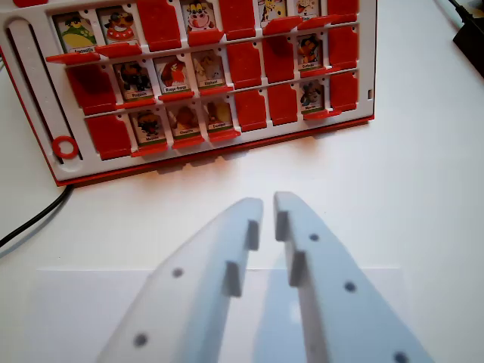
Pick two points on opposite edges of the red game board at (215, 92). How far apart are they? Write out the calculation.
Real size ≈ 30.9 cm
Endpoints: (17, 92), (373, 92)
Size in pixels = 373 - 17 = 356 px
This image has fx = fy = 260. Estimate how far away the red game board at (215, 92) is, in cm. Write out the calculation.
Distance = focal length · real size / size in pixels = 260 · 30.9 / 356 = 22.6 cm
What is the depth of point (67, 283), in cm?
20.2
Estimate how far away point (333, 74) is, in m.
0.248
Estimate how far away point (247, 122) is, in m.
0.246
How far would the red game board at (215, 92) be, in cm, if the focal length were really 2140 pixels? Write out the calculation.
Distance = focal length · real size / size in pixels = 2140 · 30.9 / 356 = 185.7 cm
